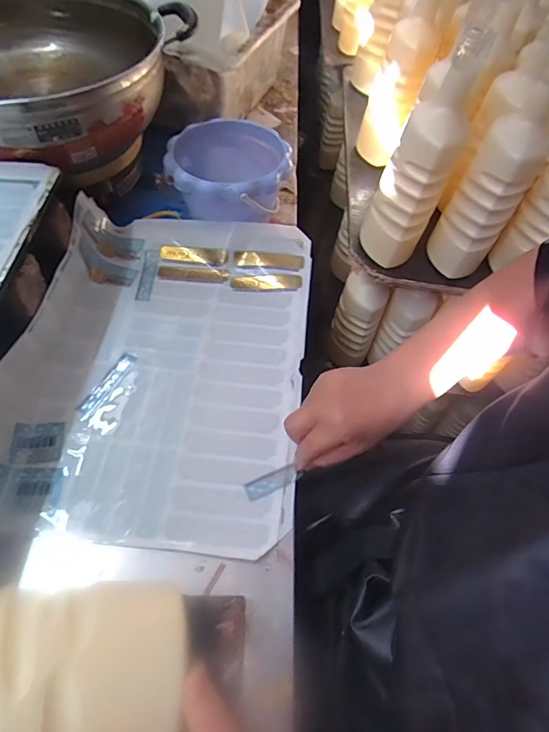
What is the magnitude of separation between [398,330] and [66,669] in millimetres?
604

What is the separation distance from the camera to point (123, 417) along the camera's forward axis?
0.461 m

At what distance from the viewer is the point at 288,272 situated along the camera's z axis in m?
0.568

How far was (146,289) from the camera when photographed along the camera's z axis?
56.4 centimetres

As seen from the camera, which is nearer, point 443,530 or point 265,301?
point 443,530

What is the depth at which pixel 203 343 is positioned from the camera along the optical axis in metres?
0.520

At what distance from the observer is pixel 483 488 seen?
0.263m

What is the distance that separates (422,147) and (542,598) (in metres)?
0.404

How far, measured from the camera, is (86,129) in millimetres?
477

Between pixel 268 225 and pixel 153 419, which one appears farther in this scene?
pixel 268 225

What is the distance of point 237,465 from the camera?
17.37 inches

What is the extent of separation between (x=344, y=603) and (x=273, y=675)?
7.8cm

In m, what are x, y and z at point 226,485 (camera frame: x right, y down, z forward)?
(-0.047, 0.117, 0.429)

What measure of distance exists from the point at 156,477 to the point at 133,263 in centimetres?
30.0

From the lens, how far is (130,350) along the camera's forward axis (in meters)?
0.508

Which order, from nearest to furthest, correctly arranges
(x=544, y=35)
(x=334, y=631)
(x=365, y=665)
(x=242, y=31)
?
(x=365, y=665), (x=334, y=631), (x=544, y=35), (x=242, y=31)

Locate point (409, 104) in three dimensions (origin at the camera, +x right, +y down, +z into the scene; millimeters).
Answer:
(193, -375, 629)

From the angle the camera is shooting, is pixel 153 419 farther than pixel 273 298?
No

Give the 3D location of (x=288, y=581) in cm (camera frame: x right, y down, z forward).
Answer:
(1.2, 19.1, 39.0)

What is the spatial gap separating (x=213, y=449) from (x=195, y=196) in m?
0.305

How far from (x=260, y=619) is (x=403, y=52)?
724mm

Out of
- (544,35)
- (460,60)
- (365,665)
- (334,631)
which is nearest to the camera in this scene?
(365,665)

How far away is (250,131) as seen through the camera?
0.591m
